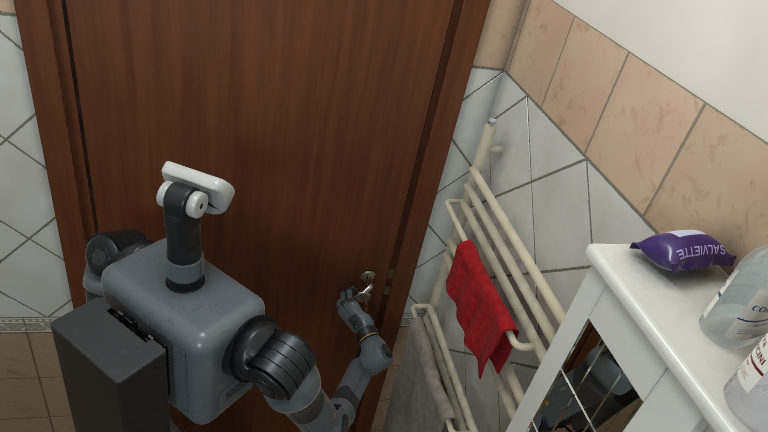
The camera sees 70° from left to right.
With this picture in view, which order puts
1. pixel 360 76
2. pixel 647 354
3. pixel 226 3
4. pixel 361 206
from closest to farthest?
1. pixel 647 354
2. pixel 226 3
3. pixel 360 76
4. pixel 361 206

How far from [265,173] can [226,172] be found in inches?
3.79

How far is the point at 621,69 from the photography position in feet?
3.109

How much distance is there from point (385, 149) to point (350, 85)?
20.1 centimetres

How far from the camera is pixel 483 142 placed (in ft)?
4.367

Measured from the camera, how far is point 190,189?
0.901m

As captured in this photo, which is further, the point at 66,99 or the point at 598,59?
the point at 66,99

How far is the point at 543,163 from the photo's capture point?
3.867 feet

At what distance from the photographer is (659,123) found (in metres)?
0.855

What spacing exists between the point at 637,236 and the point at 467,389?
78.7 cm

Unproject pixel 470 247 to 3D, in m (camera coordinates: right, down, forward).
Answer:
(0.197, 0.072, 1.256)

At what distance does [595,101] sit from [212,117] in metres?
0.842

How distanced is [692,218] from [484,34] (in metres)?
0.706

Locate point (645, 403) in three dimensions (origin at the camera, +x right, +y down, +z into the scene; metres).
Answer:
(0.298, 0.214, 0.628)

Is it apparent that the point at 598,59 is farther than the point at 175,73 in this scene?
No

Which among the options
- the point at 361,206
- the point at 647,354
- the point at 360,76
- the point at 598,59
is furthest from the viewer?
the point at 361,206

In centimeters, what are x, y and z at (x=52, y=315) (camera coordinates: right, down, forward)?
(-93.9, 28.2, 156.2)

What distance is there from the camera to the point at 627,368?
2.162 feet

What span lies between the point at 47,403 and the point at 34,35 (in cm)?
122.3

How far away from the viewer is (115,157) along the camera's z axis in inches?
51.79

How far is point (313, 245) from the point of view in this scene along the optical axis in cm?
157.9

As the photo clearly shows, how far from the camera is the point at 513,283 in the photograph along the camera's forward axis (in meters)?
1.288

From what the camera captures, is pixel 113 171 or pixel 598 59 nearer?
pixel 598 59
